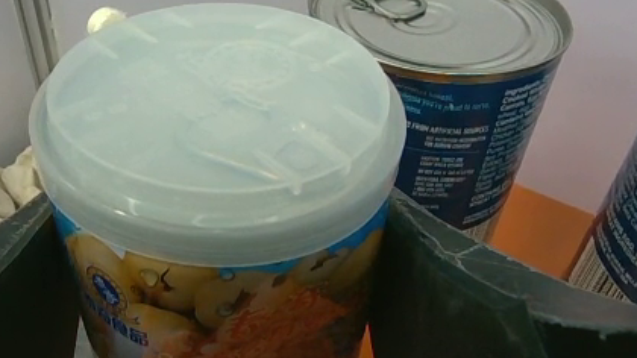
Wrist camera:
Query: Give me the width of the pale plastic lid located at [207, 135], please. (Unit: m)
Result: 0.062 meters
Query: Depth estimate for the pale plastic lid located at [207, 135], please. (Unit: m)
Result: 0.094 meters
